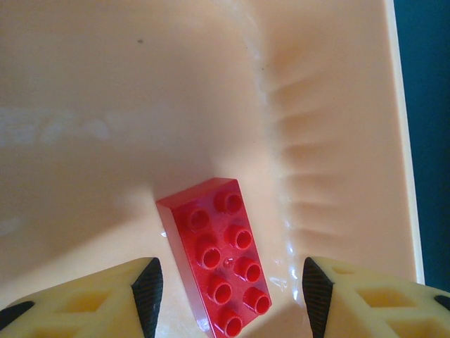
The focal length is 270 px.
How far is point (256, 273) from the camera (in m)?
0.118
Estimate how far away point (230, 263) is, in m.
0.113
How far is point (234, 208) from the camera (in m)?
0.112
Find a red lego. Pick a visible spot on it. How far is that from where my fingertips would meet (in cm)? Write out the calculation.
Where the fingertips would meet: pixel (232, 269), depth ~ 9.4 cm
Red lego: pixel (205, 220), depth ~ 10.6 cm
Forward = object depth - fingertip depth = 10.6 - 9.4 = 1.2 cm
Right of the fingertips ~ -1.0 cm
Down from the fingertips ~ -1.5 cm
Straight-line distance = sqrt(forward**2 + right**2 + down**2) = sqrt(1.2**2 + (-1.0)**2 + (-1.5)**2) = 2.2 cm
